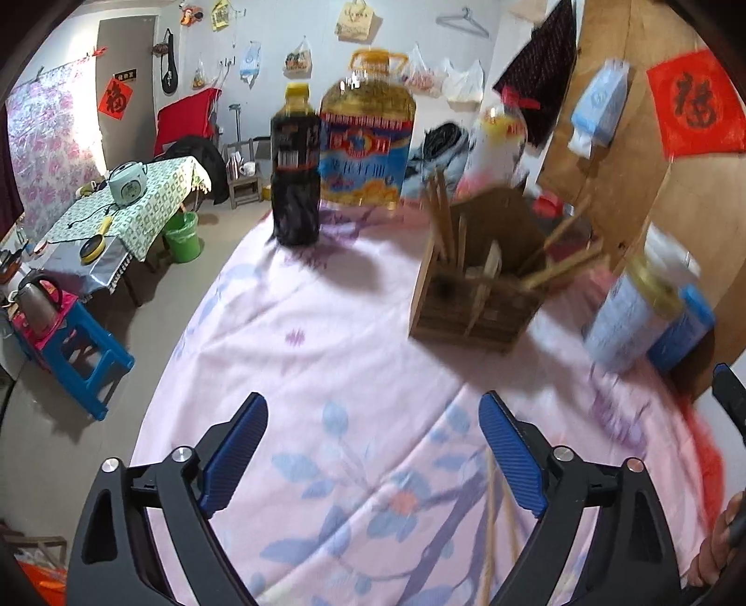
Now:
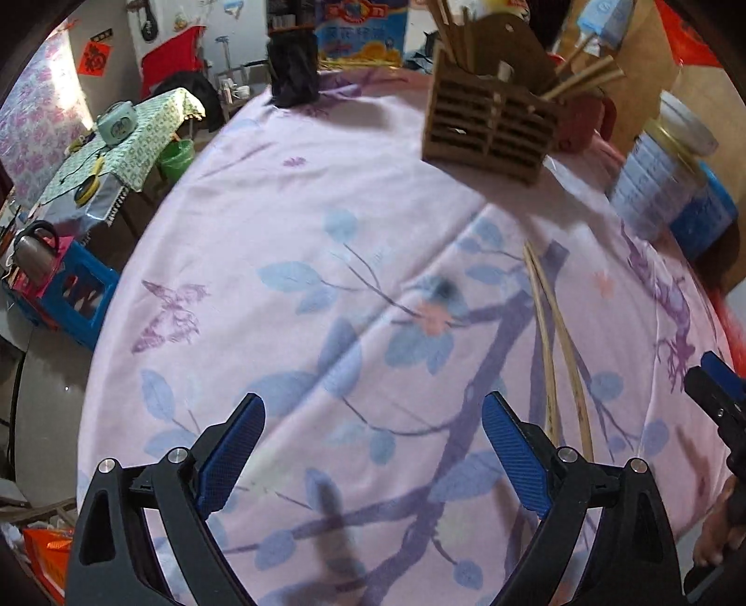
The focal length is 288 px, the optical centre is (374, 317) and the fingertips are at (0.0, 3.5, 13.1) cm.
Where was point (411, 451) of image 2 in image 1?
[382, 588]
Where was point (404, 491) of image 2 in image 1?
out of view
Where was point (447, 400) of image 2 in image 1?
[410, 558]
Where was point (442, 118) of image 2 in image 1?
[429, 307]
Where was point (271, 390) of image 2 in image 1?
[286, 548]
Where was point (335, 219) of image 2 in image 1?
[331, 414]
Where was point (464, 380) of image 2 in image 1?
[422, 545]
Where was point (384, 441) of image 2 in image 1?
[364, 583]
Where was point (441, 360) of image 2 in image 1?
[407, 532]
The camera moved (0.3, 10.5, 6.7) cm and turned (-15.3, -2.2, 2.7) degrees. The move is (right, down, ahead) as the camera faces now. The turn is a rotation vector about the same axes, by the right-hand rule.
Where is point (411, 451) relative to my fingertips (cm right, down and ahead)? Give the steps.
Same point in image 1: (382, 588)
Lens distortion: too large to triangulate
Depth by eye ≈ 15.3 cm
Right of the camera ≈ 2.1 cm
Down from the camera ≈ 7.8 cm
Offset = (right, down, depth) - fingertips = (2.1, 7.8, 15.3) - (0.0, 3.5, 13.1) = (2.1, 4.3, 2.2) cm
If I closed now, would that point be between the fingertips? no
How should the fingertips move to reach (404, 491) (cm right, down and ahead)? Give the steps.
Same point in image 1: out of view, so can't triangulate
Depth by eye ≈ 14.1 cm
Right of the camera ≈ 1.7 cm
Down from the camera ≈ 9.9 cm
Offset = (right, down, depth) - fingertips = (1.7, 9.9, 14.1) - (0.0, 3.5, 13.1) = (1.7, 6.4, 1.0) cm
If I closed now, would that point be between the fingertips? no
